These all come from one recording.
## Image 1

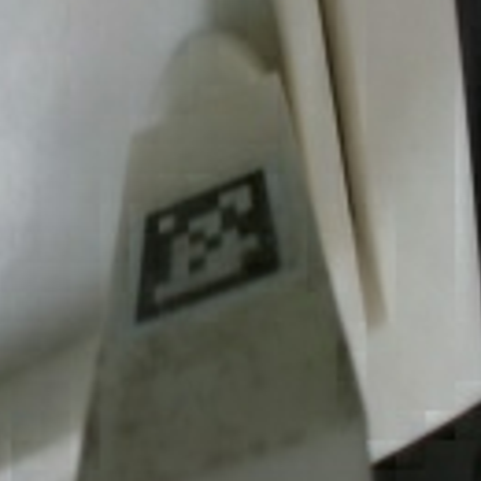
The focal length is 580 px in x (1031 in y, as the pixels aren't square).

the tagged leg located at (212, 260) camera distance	8.4 centimetres
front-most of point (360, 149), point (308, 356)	point (308, 356)
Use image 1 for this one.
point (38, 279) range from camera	14.8 centimetres
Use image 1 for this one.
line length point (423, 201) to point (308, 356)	6.4 centimetres
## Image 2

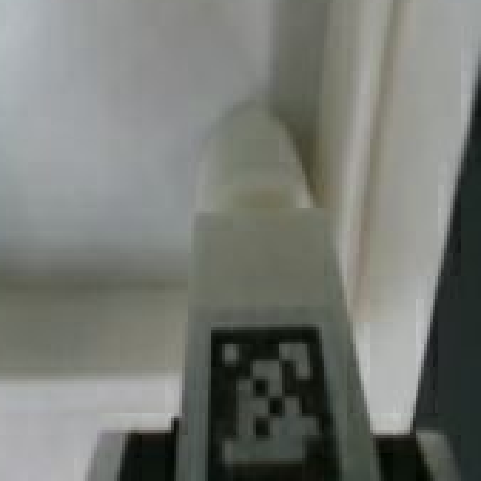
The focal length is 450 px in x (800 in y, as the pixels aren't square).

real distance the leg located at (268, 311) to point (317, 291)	0.9 centimetres
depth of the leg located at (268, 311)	8.0 centimetres
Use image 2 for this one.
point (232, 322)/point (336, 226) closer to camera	point (232, 322)
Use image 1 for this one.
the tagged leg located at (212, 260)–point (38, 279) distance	8.0 centimetres
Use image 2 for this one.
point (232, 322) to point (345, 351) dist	2.0 centimetres
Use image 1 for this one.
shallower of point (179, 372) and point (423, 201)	point (179, 372)
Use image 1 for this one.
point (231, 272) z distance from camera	8.2 centimetres
